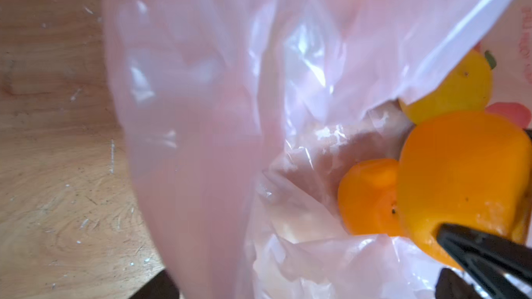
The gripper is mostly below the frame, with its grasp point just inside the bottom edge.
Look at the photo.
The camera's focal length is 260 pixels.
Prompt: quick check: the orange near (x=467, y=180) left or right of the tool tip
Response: right

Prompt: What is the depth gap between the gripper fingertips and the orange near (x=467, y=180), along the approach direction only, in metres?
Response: 0.043

